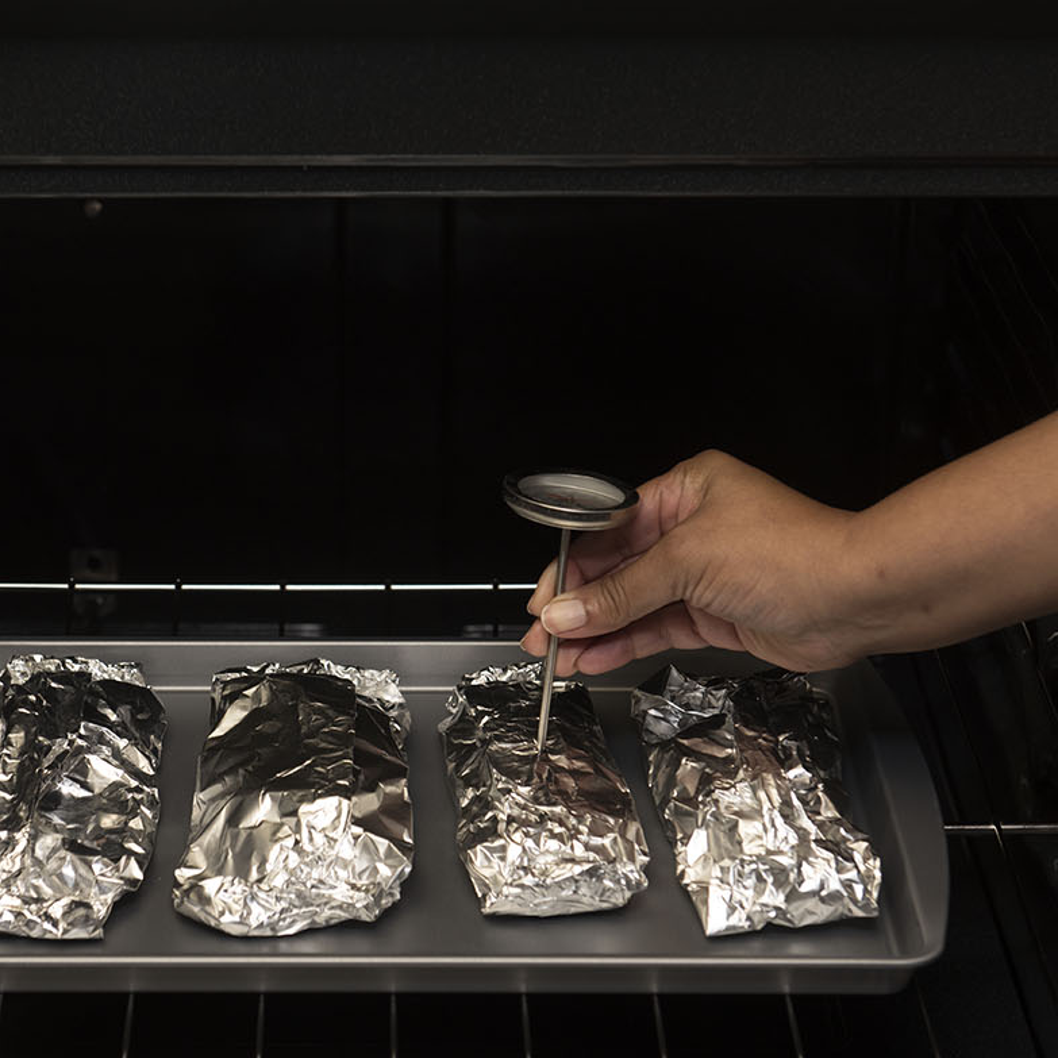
Is the breadth of the instant-read thermometer seen at (565, 515) smaller than 70 mm? Yes.
Please give distance of the instant-read thermometer seen at (565, 515) from the shiny foil wrapping seen at (45, 803). Give it in mm. 242 mm.
Find the distance between the instant-read thermometer seen at (565, 515) and the camera. Give it in mm. 1054 mm.
